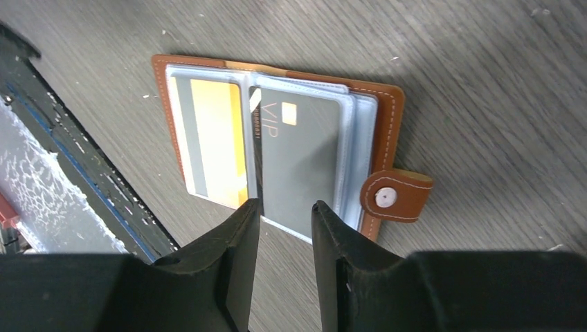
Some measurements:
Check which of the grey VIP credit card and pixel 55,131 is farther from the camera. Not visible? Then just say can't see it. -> Pixel 55,131.
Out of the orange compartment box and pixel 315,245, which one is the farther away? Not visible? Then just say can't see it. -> can't see it
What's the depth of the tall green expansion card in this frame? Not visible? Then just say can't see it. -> can't see it
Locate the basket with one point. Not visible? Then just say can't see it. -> can't see it
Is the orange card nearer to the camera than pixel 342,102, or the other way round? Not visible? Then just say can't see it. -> Pixel 342,102.
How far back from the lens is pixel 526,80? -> 10.6 cm.
